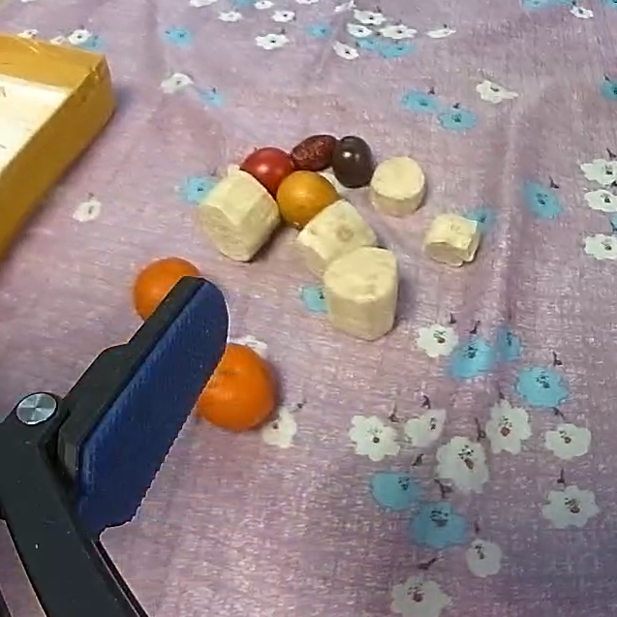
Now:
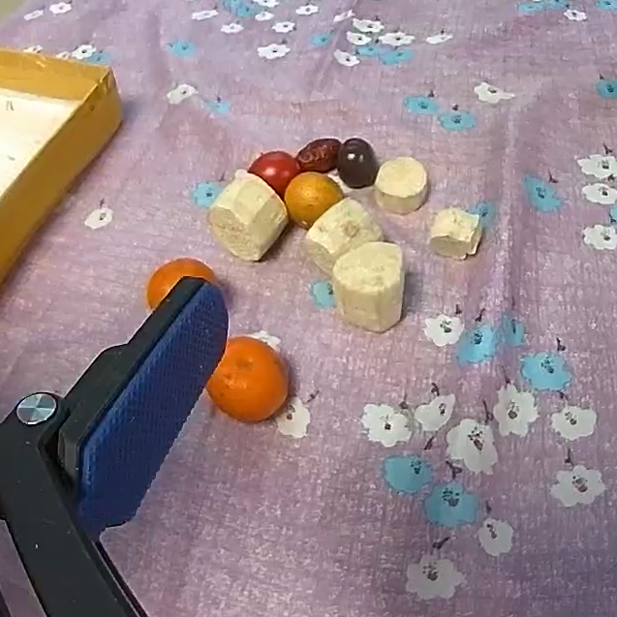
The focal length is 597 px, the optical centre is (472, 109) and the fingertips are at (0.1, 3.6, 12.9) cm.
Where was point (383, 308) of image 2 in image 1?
[375, 317]
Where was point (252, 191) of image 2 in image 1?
[243, 190]
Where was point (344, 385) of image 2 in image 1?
[332, 396]
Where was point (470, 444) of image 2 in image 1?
[460, 462]
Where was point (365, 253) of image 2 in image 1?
[358, 259]
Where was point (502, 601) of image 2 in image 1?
out of view
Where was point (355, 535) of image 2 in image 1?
[340, 551]
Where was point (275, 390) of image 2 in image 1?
[261, 399]
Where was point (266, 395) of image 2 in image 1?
[252, 404]
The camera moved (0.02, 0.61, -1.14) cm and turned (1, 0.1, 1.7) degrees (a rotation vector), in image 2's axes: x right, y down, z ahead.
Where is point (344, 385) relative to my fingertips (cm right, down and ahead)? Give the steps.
Same point in image 1: (332, 396)
Lens distortion: too large to triangulate
Depth ≈ 22.8 cm
Right of the camera ≈ -5.4 cm
Down from the camera ≈ 11.7 cm
Offset = (right, down, depth) - fingertips = (-5.4, 11.7, 22.8) - (0.1, 3.6, 12.9) = (-5.5, 8.1, 9.9) cm
Between the fingers? no
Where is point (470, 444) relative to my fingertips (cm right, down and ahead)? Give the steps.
Same point in image 1: (460, 462)
Lens distortion: too large to triangulate
Depth ≈ 19.7 cm
Right of the camera ≈ -0.1 cm
Down from the camera ≈ 12.5 cm
Offset = (right, down, depth) - fingertips = (-0.1, 12.5, 19.7) - (0.1, 3.6, 12.9) = (-0.2, 8.9, 6.8) cm
Between the fingers? no
